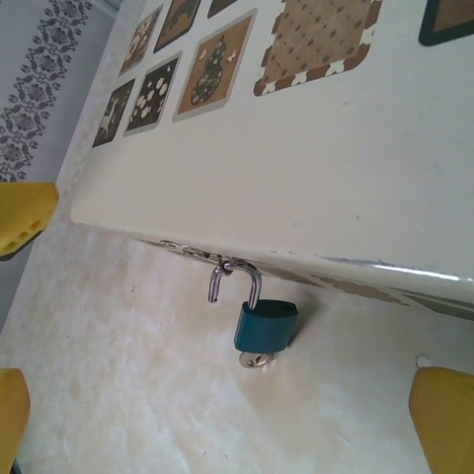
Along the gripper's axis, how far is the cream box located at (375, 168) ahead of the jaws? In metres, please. Approx. 0.007 metres.
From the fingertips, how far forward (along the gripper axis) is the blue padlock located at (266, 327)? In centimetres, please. 6.7 centimetres or so.
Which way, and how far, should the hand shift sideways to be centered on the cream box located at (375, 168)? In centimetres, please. That's 3.1 centimetres to the right.
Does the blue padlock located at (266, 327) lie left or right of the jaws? Looks like right.
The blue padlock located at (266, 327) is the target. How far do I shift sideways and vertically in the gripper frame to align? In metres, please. Shift 0.021 metres to the right and 0.035 metres down.
